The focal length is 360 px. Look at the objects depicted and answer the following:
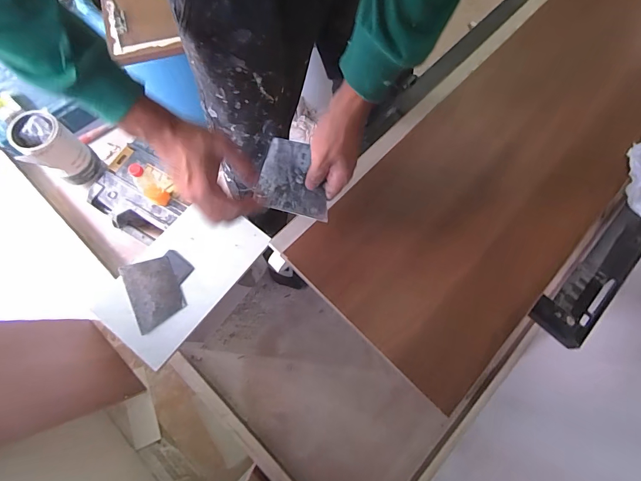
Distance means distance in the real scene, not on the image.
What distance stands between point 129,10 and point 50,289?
1579 mm

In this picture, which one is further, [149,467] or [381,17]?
[149,467]

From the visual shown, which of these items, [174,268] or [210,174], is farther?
[174,268]

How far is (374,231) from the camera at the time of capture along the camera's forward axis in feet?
1.858

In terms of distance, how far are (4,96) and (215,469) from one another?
131.8 centimetres

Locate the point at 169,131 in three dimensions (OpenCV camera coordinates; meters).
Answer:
(-0.165, -0.121, 0.399)

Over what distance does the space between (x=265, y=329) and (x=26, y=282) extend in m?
1.424

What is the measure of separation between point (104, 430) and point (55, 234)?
1165mm

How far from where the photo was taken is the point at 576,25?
26.98 inches

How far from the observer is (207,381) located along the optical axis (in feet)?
3.222

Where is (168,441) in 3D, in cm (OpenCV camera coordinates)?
(-47.6, 63.2, 118.2)

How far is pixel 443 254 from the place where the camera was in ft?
1.742

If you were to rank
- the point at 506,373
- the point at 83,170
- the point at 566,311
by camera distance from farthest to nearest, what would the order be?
the point at 83,170 > the point at 506,373 > the point at 566,311

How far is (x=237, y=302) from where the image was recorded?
3.512ft

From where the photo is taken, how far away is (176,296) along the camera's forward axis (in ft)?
2.457

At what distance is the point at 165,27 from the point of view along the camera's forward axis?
0.722m

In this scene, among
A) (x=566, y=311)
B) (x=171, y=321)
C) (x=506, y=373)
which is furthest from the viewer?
(x=506, y=373)

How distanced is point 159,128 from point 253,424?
798mm

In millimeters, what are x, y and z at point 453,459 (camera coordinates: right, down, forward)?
(321, 524, 883)

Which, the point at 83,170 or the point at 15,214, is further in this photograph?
the point at 15,214

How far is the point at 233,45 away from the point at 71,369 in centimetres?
115.4

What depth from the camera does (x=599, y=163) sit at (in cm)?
56.6

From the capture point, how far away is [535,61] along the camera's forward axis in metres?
0.648
